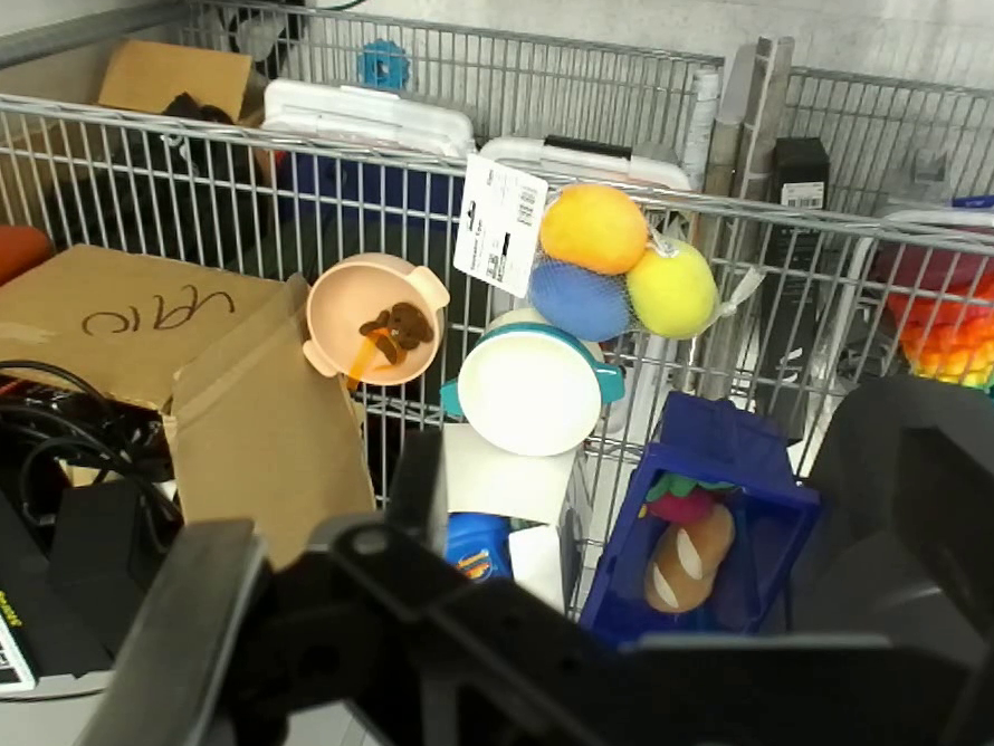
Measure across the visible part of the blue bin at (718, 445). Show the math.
Physical size ~ 13.4 cm
Edge pixels: (623, 503), (788, 574)
Size in pixels = sqrt((788 - 623)**2 + (574 - 503)**2) = 180 px
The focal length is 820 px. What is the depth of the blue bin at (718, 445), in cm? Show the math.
Depth = focal length * physical size / size in pixels = 820 * 13.4 / 180 = 61.0 cm
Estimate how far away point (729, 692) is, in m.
0.086
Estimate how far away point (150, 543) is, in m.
0.620
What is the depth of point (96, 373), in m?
0.608
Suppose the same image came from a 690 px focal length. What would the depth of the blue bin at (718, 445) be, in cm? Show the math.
Depth = focal length * physical size / size in pixels = 690 * 13.4 / 180 = 51.4 cm
